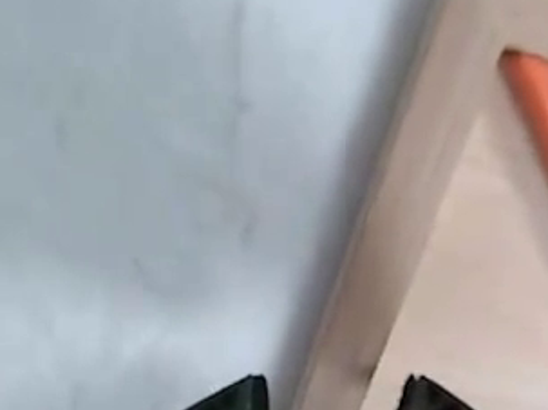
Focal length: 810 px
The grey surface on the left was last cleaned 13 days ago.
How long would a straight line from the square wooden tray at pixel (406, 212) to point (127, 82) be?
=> ~46 millimetres.
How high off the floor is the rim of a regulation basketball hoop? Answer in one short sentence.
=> The rim is 10 feet, or about 3.05 metres, above the floor.
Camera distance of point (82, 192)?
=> ~130 millimetres.
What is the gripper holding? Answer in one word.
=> Nothing
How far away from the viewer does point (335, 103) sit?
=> ~124 millimetres.
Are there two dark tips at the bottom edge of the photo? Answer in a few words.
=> Yes, there are two.
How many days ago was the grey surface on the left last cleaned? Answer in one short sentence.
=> It was last cleaned 13 days ago.
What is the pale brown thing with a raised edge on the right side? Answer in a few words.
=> A wooden tray or box
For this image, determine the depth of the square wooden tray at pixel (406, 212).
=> ~120 millimetres.
